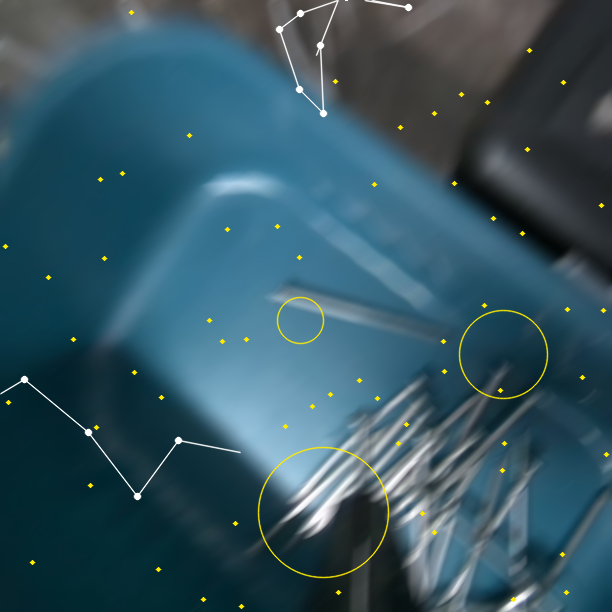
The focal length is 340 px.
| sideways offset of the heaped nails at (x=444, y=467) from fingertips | 34 mm to the right |
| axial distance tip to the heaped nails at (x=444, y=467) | 36 mm |
